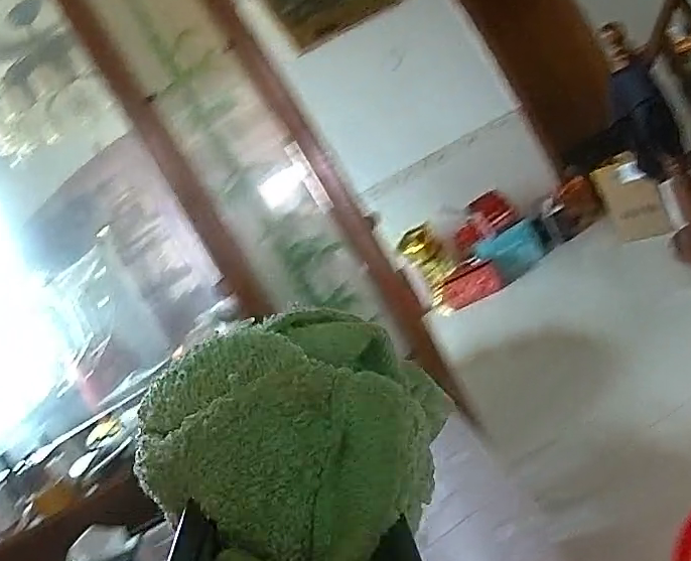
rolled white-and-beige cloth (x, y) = not visible
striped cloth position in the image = no striped cloth visible
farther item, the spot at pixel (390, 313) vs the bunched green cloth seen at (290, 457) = spot at pixel (390, 313)
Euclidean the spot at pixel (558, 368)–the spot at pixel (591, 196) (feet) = 7.5
